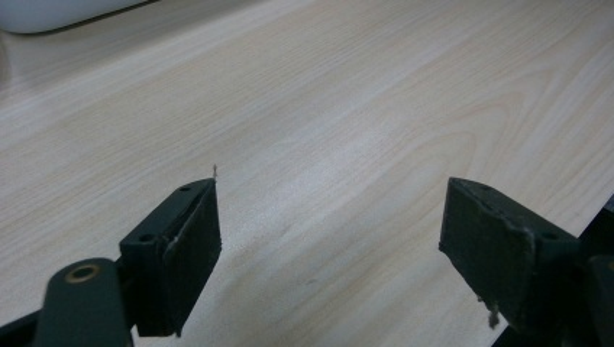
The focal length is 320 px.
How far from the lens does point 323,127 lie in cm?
15.4

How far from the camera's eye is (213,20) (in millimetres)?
184

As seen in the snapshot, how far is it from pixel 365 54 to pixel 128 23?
13.7 cm

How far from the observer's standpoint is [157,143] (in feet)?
0.47

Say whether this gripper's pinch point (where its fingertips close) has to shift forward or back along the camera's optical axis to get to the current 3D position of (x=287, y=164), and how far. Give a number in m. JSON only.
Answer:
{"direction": "forward", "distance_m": 0.030}

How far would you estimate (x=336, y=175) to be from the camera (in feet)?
0.47

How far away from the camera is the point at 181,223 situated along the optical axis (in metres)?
0.07

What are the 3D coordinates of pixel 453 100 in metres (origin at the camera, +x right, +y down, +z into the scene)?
(0.079, -0.039, 0.168)

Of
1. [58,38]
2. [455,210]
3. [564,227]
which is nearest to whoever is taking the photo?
[455,210]

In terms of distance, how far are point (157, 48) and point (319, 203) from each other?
0.409 feet

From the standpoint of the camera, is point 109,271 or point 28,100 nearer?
point 109,271

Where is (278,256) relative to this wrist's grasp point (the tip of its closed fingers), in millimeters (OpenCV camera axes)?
(-21, 25, 11)

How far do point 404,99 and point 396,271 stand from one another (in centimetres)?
9.0

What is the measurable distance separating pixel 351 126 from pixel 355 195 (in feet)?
0.12

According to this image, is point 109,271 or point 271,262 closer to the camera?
point 109,271

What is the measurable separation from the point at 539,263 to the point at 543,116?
0.14 metres

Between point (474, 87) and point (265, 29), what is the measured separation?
123mm

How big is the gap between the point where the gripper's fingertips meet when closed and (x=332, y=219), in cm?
2.3

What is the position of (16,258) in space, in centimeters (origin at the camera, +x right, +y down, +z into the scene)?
(-11.0, 3.2, 11.8)

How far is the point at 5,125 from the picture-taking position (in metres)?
0.14

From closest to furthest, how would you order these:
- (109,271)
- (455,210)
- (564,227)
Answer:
(109,271), (455,210), (564,227)

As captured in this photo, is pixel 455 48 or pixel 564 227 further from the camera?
pixel 455 48

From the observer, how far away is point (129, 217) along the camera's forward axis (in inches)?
5.04

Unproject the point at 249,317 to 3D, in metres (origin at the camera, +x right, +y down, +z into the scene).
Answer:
(-0.021, 0.052, 0.114)

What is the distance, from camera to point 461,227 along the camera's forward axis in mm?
83

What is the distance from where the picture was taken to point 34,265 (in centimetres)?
11.8

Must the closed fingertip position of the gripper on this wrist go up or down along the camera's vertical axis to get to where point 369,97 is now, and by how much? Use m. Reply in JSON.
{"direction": "up", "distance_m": 0.048}
